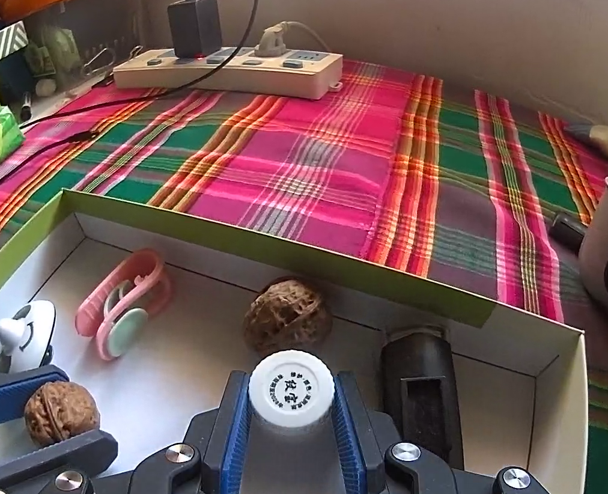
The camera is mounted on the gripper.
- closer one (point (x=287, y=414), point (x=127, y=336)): Point (x=287, y=414).
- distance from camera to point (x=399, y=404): 10.2 centimetres.
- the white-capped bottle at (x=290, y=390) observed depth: 10.6 centimetres.
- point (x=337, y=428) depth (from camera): 9.9 centimetres.
